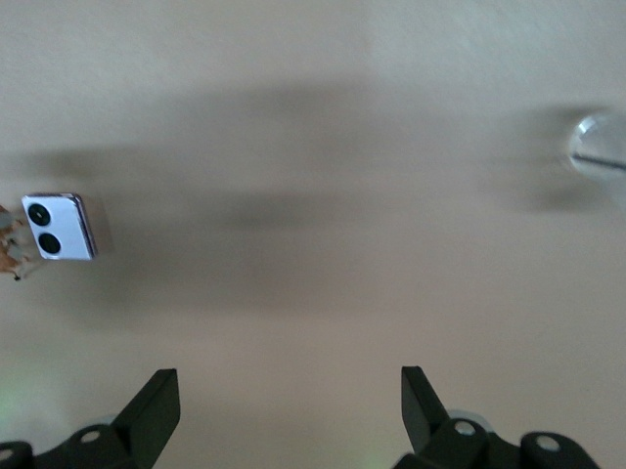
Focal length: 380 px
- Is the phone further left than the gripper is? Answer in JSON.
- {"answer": true}
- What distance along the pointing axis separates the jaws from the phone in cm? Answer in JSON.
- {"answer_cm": 31.3}
